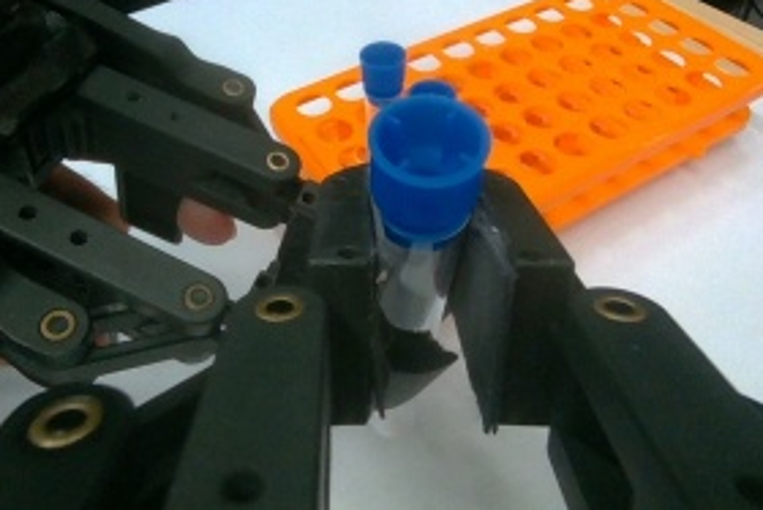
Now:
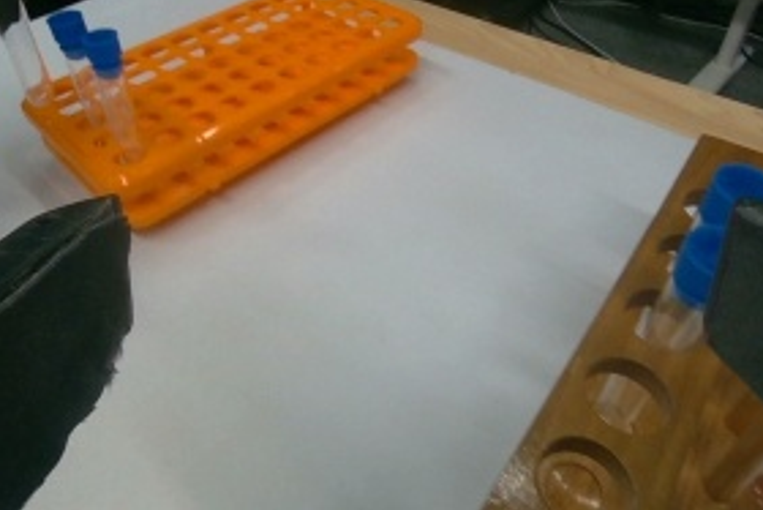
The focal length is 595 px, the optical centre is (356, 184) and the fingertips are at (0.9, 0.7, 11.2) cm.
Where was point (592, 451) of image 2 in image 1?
out of view
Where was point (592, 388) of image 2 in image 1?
out of view
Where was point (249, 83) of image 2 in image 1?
[553, 132]
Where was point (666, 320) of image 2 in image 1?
out of view
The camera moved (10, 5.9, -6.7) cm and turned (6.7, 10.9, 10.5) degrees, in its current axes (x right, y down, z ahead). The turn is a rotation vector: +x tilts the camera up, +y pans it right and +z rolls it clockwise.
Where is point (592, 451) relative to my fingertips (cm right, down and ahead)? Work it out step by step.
Match in image 1: out of view, so can't triangulate
Estimated depth ≈ 15.1 cm
Right of the camera = (x − centre x) × depth / focal length = (592 − 356) × 15.1 / 595 = 6.0 cm
Down from the camera = (y − centre y) × depth / focal length = (451 − 184) × 15.1 / 595 = 6.8 cm
Offset = (right, down, depth) − fingertips = (6.0, 6.8, 15.1) − (0.9, 0.7, 11.2) = (5.1, 6.1, 3.9) cm
Is that point where the fingertips would close? no
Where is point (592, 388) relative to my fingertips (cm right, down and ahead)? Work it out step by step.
Match in image 1: out of view, so can't triangulate
Estimated depth ≈ 16.8 cm
Right of the camera = (x − centre x) × depth / focal length = (592 − 356) × 16.8 / 595 = 6.7 cm
Down from the camera = (y − centre y) × depth / focal length = (388 − 184) × 16.8 / 595 = 5.8 cm
Offset = (right, down, depth) − fingertips = (6.7, 5.8, 16.8) − (0.9, 0.7, 11.2) = (5.8, 5.1, 5.6) cm
Is that point where the fingertips would close? no
